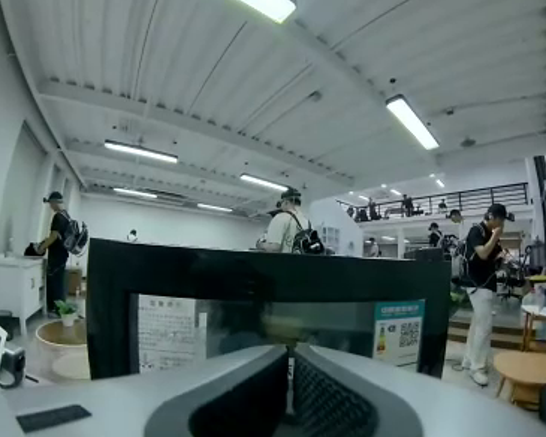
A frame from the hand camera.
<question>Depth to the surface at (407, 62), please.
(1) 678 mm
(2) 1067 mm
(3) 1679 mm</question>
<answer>3</answer>
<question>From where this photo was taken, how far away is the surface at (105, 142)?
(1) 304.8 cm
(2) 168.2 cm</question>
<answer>1</answer>
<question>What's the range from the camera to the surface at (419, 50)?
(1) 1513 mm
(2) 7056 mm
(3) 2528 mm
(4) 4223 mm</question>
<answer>1</answer>
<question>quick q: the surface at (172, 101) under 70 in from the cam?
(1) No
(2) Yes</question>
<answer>1</answer>
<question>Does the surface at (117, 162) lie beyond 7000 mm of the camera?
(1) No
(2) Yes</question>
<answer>1</answer>
